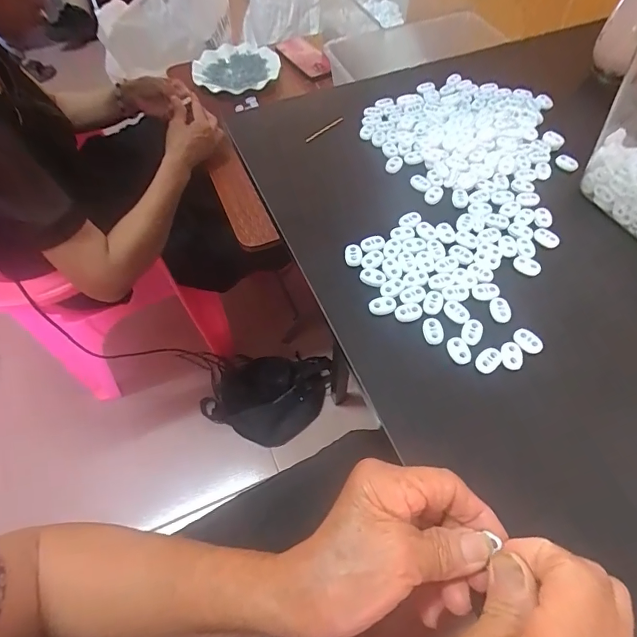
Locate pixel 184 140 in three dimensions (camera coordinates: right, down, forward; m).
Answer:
(-0.232, -0.309, 0.736)

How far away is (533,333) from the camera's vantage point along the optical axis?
336mm

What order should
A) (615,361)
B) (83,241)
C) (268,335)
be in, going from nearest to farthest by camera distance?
(615,361) → (83,241) → (268,335)

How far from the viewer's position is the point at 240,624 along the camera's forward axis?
0.714 ft

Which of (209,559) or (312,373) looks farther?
(312,373)

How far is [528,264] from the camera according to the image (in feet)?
1.223

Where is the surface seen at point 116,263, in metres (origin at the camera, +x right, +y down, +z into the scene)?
(-0.324, -0.089, 0.681)

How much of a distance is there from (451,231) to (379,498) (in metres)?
0.264

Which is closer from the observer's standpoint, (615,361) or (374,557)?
(374,557)

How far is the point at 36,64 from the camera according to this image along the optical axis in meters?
2.151

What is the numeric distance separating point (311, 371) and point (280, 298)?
0.220 meters

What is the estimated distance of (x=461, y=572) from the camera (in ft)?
0.702

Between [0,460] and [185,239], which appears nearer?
[185,239]

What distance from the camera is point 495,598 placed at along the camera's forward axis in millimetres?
203

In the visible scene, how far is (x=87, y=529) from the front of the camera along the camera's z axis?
0.287 m

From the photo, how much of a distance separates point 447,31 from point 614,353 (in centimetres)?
68.7

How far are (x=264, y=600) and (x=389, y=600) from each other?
0.061m

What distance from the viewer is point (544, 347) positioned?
332mm

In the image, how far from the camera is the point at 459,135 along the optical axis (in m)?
0.444

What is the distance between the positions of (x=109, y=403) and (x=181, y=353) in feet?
1.616

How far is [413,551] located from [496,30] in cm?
90.0

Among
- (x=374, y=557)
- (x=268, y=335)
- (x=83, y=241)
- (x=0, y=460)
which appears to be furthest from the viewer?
(x=0, y=460)

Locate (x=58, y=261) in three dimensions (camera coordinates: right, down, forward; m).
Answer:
(-0.393, -0.087, 0.641)
